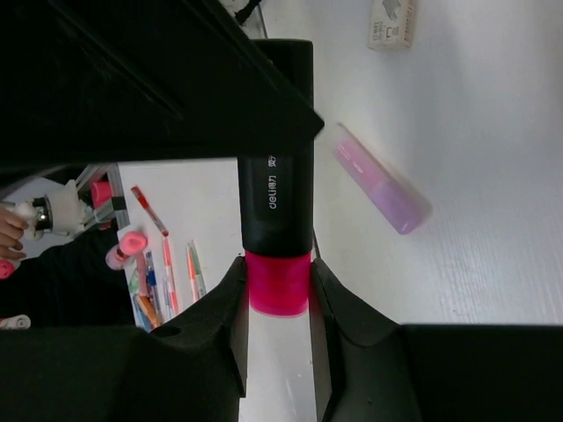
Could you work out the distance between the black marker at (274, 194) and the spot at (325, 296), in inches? Somewhere around 1.5 inches.
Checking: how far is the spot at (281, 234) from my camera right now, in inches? Roughly 4.9 inches.
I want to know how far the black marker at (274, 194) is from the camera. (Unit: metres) I'd say 0.118 metres.
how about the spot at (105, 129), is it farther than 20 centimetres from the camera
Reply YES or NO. NO
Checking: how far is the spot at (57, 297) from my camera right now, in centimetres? The depth is 86.1 centimetres.
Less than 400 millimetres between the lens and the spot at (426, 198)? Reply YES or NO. YES
